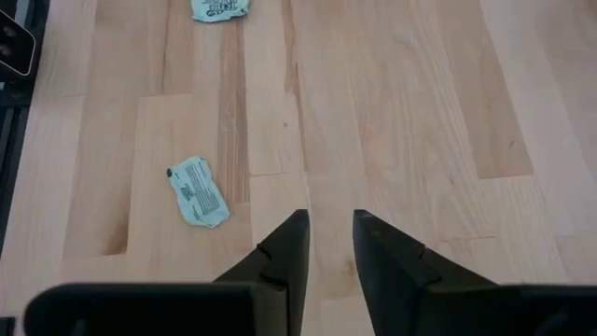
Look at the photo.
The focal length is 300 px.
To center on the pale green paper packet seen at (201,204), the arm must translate left.
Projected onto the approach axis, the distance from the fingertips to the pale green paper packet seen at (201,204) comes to 11.2cm.
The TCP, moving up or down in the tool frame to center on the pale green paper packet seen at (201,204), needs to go 5.1cm down.
